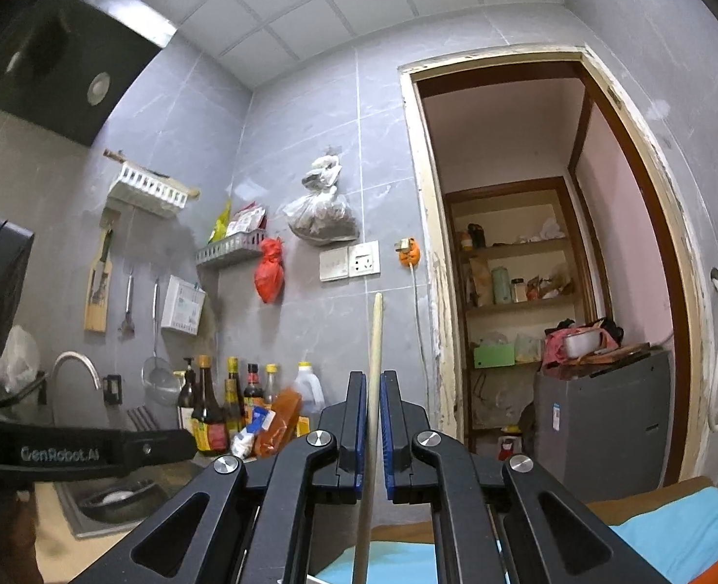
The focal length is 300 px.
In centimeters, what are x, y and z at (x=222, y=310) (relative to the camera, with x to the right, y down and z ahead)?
(-48.0, 6.2, 97.4)

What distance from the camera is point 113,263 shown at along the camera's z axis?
0.639 meters

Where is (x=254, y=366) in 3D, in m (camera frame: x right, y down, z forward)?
(-0.304, 0.213, 0.809)

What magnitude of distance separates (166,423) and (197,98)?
1.232 m

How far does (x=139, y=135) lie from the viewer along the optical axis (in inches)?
27.68

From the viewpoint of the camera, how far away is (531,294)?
171.5 cm

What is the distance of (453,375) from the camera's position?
64.1 cm

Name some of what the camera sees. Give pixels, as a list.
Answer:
- pale chopstick (372, 391)

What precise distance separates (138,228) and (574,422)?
60.26 inches

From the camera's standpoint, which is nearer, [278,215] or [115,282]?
[115,282]

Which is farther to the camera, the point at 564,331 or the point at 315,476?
the point at 564,331

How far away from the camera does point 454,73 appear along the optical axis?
839 mm

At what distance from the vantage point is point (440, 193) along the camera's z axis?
2.549 feet

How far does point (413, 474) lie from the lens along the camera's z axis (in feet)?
0.217

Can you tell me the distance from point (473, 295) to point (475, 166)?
956mm

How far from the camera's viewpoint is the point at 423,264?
707 mm

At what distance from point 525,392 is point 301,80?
6.854 ft

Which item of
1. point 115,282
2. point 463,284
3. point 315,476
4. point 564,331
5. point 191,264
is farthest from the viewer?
point 463,284
